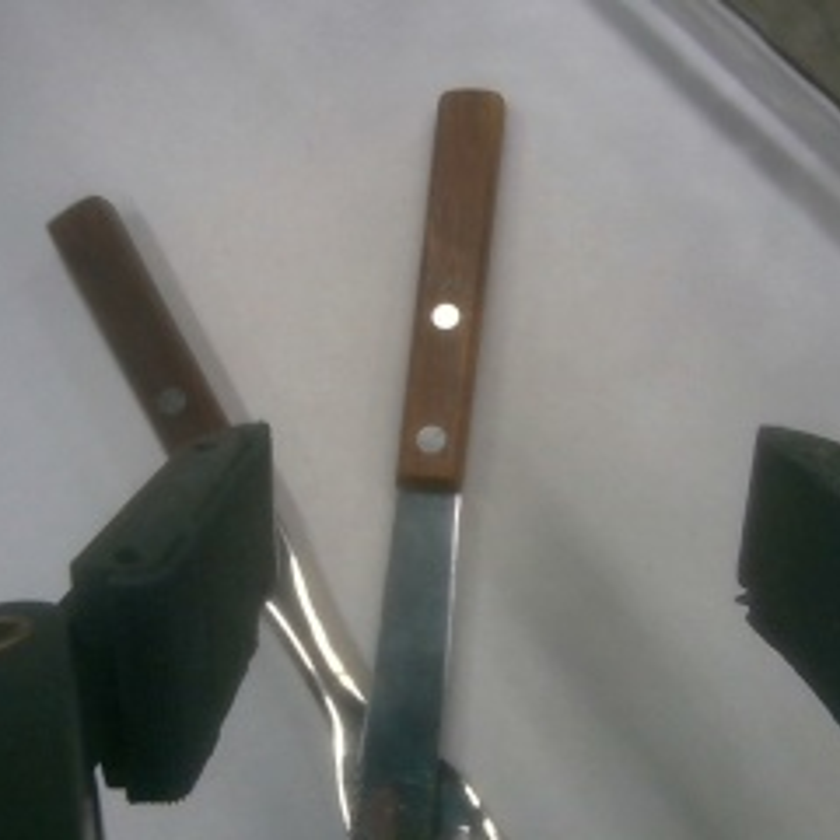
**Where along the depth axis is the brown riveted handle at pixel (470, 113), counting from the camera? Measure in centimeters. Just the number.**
17.9

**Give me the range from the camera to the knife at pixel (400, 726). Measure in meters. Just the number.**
0.143

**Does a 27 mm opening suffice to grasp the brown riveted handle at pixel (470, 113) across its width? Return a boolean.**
true

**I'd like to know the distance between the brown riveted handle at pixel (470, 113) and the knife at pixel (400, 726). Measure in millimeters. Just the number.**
136

